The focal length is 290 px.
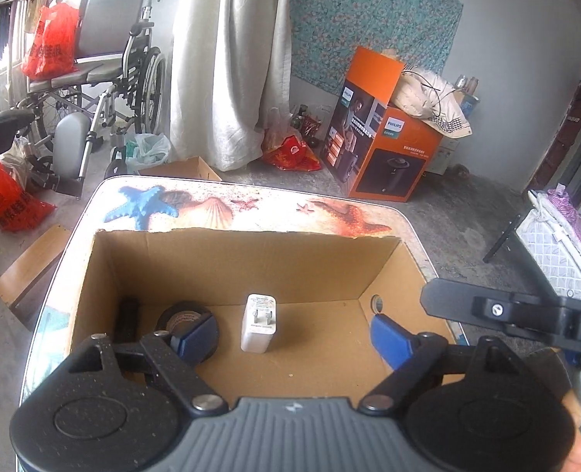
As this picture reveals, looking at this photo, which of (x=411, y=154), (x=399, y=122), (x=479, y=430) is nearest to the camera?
(x=479, y=430)

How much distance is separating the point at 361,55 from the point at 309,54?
0.445m

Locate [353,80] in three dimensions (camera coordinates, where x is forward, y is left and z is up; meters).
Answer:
(1.382, -0.334, 0.842)

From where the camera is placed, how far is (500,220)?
1.980 meters

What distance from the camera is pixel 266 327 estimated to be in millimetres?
269

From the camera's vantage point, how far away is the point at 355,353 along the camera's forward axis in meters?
0.326

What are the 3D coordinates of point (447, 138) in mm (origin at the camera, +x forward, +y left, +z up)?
(1948, -1227, 776)

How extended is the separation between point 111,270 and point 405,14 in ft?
7.094

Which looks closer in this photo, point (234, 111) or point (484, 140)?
point (234, 111)

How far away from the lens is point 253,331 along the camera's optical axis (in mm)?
265

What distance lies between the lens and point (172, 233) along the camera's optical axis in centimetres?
24.6

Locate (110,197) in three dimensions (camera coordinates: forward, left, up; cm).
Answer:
(40.7, 29.6, 6.6)

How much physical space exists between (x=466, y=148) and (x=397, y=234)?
2.414m

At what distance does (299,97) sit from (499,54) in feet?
6.046

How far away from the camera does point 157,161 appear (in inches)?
44.30

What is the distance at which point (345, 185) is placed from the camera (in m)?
1.528

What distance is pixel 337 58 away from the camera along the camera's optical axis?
1.626 m

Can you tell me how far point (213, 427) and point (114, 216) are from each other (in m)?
0.424

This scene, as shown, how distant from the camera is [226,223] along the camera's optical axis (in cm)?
43.2

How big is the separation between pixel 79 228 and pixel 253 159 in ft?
3.640

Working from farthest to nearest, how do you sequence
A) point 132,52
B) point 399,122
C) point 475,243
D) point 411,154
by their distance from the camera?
1. point 475,243
2. point 411,154
3. point 399,122
4. point 132,52

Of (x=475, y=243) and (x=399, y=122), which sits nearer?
(x=399, y=122)

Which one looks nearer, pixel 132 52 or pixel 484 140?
pixel 132 52
